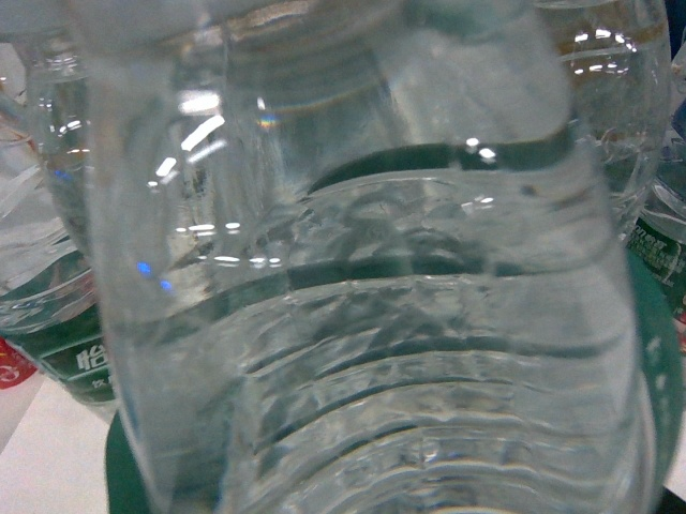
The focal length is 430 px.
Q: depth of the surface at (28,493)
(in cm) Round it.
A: about 24 cm
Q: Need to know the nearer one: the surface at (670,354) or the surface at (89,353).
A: the surface at (670,354)
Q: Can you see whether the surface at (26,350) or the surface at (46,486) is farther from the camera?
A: the surface at (46,486)
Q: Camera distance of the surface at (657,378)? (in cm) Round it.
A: about 8 cm
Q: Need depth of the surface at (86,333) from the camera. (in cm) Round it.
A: about 17 cm
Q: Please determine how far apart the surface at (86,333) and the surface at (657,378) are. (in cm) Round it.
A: about 18 cm
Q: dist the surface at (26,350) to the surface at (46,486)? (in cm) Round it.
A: about 13 cm
